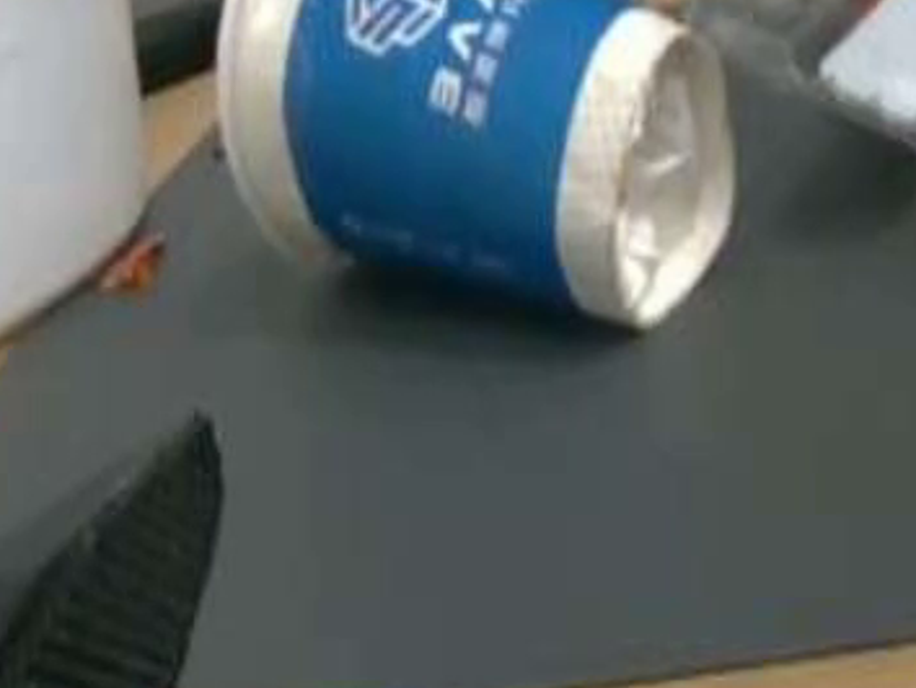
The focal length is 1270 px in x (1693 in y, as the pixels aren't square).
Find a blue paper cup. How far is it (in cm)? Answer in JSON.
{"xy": [451, 102], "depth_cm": 29.7}
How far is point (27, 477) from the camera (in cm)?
30.2
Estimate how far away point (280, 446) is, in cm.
29.1
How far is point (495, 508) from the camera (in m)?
0.255
